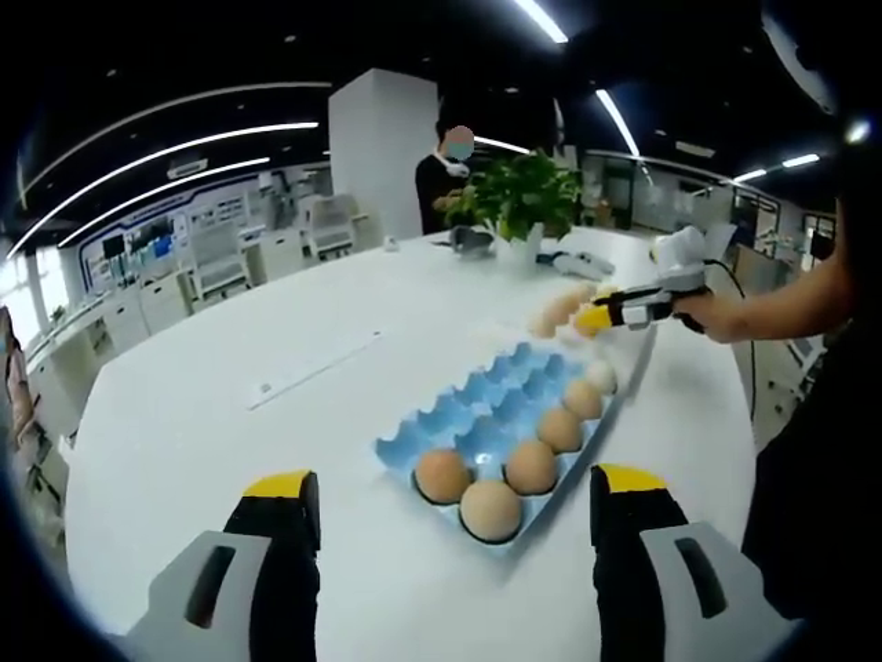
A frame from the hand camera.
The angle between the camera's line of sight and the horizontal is 28 degrees.
